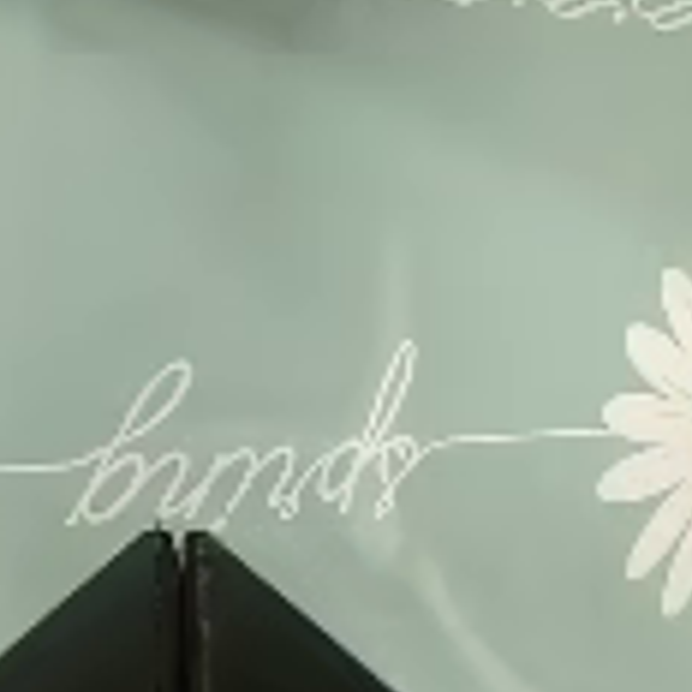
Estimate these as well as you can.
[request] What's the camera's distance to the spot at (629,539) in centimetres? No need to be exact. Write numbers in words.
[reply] Forty-two centimetres
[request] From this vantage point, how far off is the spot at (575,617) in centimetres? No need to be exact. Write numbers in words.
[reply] Forty-two centimetres
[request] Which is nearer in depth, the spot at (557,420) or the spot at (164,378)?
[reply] The spot at (164,378)
